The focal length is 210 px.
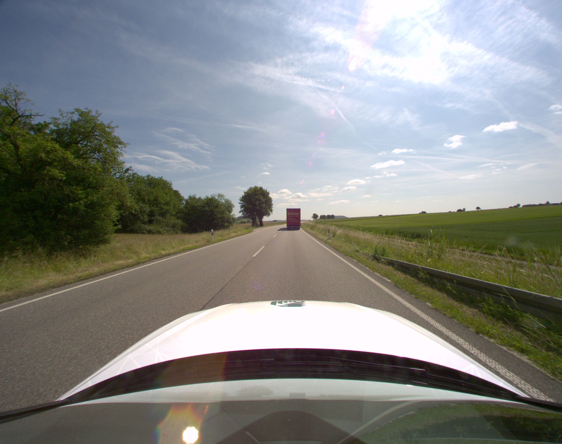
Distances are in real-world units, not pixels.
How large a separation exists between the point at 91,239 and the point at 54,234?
142 cm

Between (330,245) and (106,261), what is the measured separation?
1209 centimetres

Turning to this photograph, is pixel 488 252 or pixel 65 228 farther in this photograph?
pixel 488 252

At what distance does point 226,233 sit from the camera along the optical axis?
2710 cm

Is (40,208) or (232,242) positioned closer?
(40,208)

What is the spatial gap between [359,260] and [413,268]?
2.44 meters

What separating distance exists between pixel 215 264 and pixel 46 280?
5105 mm

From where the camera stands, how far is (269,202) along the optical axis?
69047 millimetres

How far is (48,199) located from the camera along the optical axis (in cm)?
1106

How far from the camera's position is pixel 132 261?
879 centimetres

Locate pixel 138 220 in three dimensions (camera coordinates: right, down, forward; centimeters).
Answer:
(-3325, -7, 4783)

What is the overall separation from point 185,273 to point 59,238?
1031 cm

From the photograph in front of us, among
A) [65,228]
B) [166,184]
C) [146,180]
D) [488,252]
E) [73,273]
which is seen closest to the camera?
[73,273]

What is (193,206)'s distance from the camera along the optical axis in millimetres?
64007

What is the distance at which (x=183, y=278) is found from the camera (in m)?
5.87

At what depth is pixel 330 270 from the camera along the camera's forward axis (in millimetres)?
6469

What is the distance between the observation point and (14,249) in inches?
387

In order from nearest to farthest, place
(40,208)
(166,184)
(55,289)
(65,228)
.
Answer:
(55,289), (40,208), (65,228), (166,184)

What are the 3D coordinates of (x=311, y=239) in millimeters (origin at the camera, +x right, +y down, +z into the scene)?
(2247, 1601, 17781)

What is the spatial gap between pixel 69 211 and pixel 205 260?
27.5 ft

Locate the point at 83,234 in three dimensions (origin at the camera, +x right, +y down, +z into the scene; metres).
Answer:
(-10.86, 0.75, 11.34)

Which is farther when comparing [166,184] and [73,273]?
[166,184]

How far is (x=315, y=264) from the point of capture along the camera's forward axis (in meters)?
7.57
